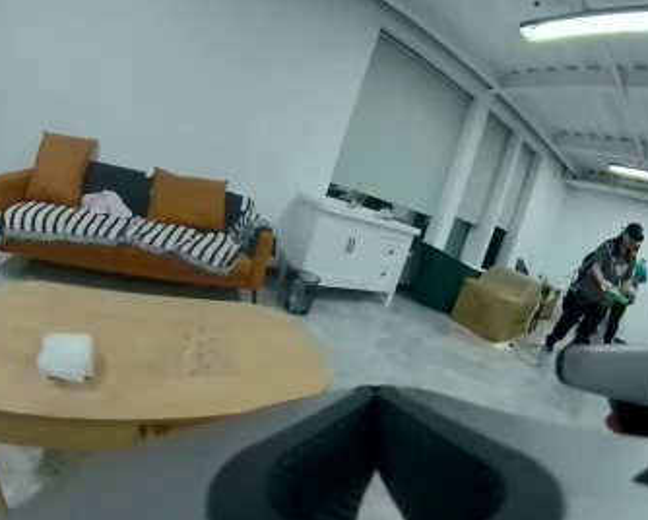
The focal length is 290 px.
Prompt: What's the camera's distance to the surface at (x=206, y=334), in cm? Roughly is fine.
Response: It's about 81 cm away.

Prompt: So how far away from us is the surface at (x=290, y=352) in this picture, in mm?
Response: Depth: 847 mm.

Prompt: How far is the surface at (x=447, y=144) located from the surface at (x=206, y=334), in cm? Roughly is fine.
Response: Close to 337 cm.

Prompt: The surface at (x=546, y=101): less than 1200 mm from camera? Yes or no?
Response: no

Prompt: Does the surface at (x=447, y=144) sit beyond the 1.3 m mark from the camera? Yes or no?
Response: yes

